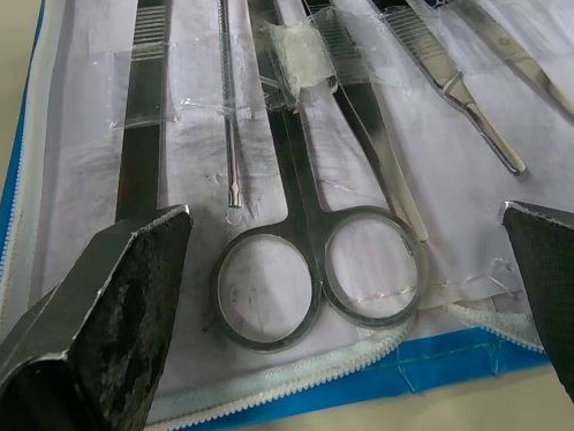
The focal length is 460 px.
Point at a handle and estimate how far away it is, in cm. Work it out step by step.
Location: (503, 149)
Edge pixels: (468, 105), (521, 172)
Span in the image = √((521 - 468)² + (172 - 105)²) = 85 px
Physical span ≈ 2.3 cm
Distance = focal length × physical span / span in the image = 460 × 2.3 / 85 = 12.4 cm
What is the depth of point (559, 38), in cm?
13.8
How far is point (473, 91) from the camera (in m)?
0.126
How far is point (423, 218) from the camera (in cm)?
10.6
